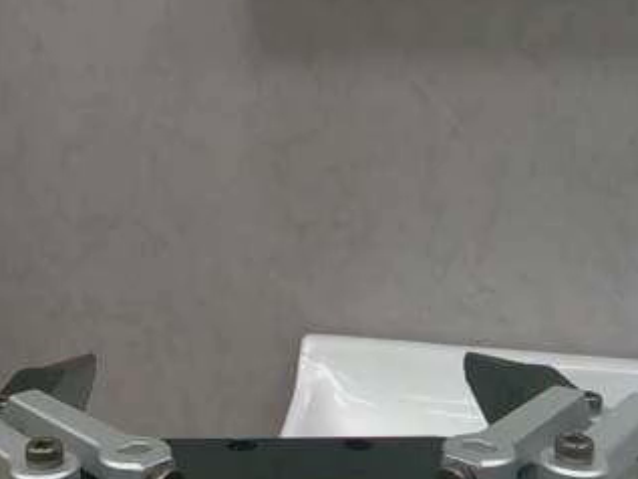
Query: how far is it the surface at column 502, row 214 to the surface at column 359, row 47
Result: 177 millimeters
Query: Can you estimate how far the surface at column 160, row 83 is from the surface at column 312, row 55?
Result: 133 millimeters
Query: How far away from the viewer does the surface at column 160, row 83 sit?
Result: 662 millimeters
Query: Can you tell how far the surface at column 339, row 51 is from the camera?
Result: 637 millimeters
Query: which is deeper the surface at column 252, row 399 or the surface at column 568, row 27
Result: The surface at column 252, row 399
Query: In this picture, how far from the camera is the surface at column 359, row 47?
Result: 634 millimeters
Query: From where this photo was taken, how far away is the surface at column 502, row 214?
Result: 656 millimeters
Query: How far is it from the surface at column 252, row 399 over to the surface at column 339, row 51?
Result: 319 millimeters
